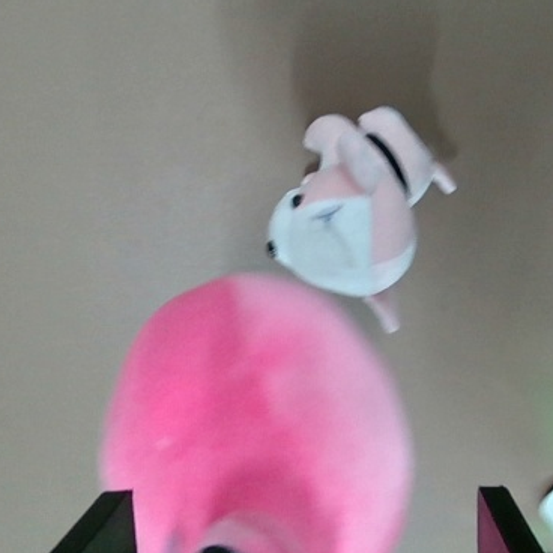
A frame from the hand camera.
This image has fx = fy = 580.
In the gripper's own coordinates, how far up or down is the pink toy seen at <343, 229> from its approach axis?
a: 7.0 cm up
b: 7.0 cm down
a
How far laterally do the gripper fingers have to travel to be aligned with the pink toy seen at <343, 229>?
1.2 cm right
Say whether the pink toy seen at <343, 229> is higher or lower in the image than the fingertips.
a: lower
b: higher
b
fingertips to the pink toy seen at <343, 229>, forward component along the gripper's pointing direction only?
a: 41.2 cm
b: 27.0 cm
b
